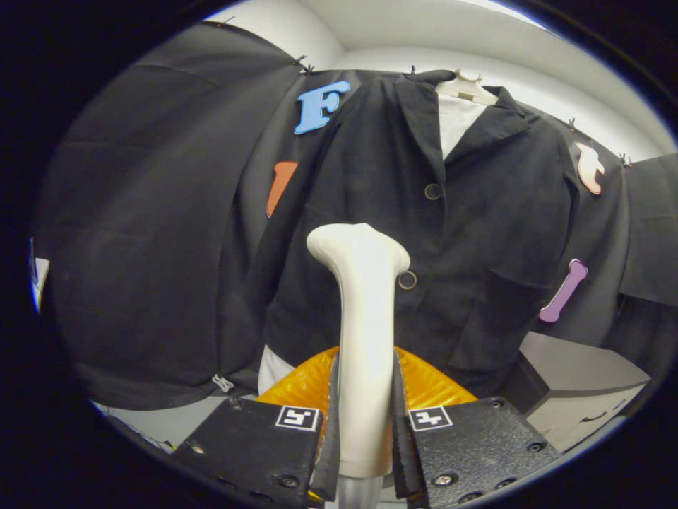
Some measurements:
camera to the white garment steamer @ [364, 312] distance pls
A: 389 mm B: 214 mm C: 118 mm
C

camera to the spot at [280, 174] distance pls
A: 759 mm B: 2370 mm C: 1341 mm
A

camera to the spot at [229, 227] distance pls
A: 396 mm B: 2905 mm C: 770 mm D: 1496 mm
C

